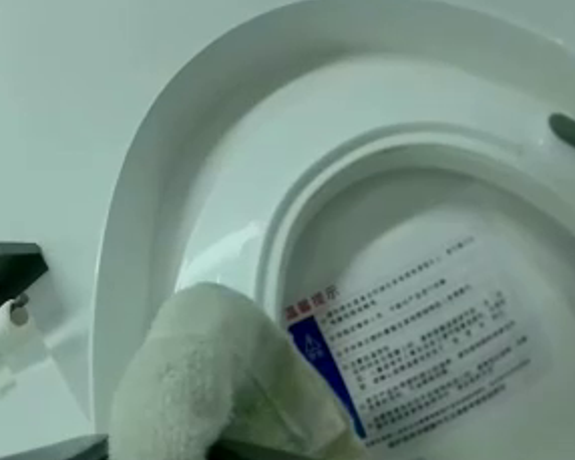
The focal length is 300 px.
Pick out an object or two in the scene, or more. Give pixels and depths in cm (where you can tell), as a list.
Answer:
- cloth (167,448): 6.6 cm
- raised seat ring (187,147)
- printed label (439,328): 17.7 cm

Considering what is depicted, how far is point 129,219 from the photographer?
172 mm

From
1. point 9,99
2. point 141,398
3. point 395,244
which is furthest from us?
point 9,99

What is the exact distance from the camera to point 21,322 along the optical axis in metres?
0.266

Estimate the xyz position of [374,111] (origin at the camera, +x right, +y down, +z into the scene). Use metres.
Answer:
(0.049, -0.063, 0.174)

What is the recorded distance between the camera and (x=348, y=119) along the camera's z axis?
17.5 cm

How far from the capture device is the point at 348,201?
0.194 meters

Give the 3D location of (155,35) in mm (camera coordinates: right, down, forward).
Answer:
(-153, -275, 368)

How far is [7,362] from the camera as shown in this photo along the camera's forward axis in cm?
27.8

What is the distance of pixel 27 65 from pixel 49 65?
0.190 ft

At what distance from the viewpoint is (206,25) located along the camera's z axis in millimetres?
368

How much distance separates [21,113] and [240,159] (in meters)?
0.435

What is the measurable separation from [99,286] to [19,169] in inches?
15.66

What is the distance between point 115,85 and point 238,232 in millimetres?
351

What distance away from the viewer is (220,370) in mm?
84

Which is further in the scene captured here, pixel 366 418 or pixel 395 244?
pixel 395 244

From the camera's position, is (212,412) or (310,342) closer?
(212,412)

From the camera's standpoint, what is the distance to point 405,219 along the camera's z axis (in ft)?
0.639
